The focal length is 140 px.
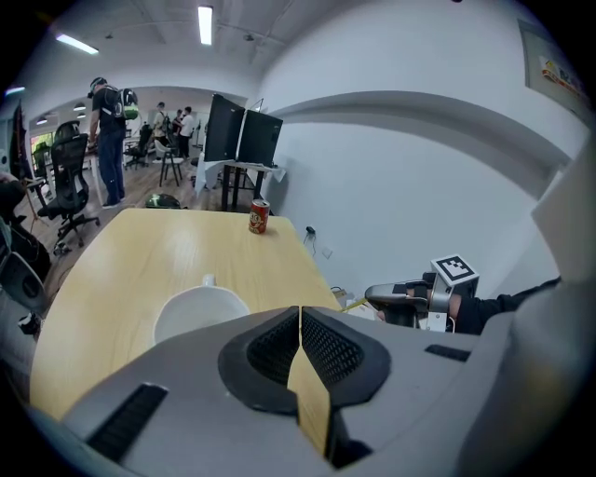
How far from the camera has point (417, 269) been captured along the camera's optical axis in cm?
57.0

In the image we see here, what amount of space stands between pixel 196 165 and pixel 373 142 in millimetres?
2756

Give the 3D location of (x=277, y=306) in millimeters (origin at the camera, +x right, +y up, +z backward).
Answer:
(-41, -126, -241)

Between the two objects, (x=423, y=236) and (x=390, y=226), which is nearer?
(x=423, y=236)

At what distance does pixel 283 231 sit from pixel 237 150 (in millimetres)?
1154

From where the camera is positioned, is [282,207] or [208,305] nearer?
[208,305]

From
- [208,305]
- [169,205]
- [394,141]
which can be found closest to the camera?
[208,305]

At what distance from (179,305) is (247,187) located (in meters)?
2.847

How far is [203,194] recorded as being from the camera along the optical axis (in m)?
2.024

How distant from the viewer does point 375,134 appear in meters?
0.707

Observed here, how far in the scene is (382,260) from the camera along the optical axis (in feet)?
2.414

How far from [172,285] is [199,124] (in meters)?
5.845

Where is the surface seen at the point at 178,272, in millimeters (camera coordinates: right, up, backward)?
(-237, -69, -222)

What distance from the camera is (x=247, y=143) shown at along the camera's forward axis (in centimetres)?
111.5

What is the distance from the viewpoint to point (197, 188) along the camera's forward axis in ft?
4.304

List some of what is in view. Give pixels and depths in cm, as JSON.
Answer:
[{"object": "handle", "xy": [209, 280], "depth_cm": 16.5}]

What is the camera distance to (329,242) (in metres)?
1.096

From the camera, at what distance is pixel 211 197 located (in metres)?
2.006
